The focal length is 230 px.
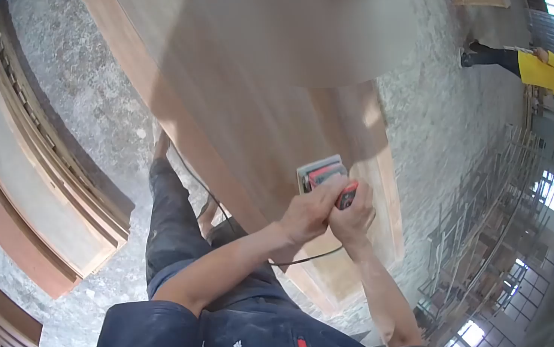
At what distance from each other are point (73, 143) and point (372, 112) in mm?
1260

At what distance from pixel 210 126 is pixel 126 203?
2.996 ft

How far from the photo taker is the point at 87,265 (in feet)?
2.694

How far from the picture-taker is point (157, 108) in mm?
362

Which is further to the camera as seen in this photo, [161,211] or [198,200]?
[198,200]

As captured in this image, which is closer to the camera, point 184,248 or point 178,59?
point 178,59

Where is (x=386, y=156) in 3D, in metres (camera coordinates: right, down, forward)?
(0.321, -0.051, 0.620)

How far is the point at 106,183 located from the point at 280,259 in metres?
0.939

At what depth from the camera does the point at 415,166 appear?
5.997ft

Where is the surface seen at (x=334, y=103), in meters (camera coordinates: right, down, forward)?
(0.131, -0.160, 0.500)

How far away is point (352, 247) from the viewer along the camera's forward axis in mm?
427

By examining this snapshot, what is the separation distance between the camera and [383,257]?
2.745 feet

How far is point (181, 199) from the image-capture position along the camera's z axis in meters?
0.614

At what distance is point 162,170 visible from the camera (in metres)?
0.708

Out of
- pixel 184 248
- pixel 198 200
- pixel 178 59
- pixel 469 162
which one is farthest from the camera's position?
pixel 469 162

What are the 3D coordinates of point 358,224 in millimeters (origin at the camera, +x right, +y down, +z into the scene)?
(158, 96, 418)

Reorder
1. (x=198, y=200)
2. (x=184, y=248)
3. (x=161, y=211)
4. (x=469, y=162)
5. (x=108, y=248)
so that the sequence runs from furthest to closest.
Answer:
(x=469, y=162), (x=198, y=200), (x=108, y=248), (x=161, y=211), (x=184, y=248)

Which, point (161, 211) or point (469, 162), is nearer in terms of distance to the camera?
point (161, 211)

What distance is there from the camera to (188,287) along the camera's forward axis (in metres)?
0.284

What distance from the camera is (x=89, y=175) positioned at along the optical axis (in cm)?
85.2

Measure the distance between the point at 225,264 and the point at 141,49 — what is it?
0.399 m

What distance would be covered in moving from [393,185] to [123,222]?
3.865 ft

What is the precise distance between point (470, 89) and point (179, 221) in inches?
117.68
